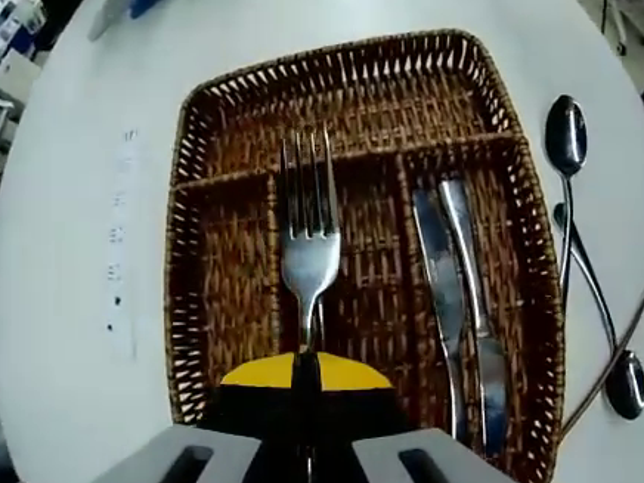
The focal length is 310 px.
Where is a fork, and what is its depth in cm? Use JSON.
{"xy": [309, 210], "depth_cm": 14.2}
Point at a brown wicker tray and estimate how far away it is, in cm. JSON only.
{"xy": [414, 107], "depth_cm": 23.4}
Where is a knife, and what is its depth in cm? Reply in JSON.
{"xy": [440, 266], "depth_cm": 19.3}
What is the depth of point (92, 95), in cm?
41.6
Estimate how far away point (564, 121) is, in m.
0.179
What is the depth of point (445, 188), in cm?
20.4
